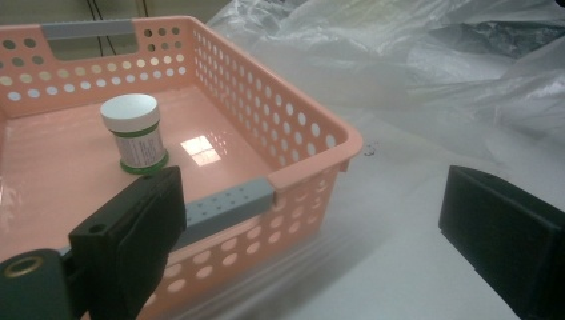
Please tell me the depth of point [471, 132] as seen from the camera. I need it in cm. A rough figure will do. ~33 cm
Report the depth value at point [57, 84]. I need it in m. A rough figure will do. ~0.30 m
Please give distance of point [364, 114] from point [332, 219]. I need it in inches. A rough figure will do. ~7 in
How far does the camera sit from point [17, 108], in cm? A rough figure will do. ~29 cm
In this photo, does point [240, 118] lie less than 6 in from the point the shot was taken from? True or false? False
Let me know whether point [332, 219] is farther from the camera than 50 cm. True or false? False
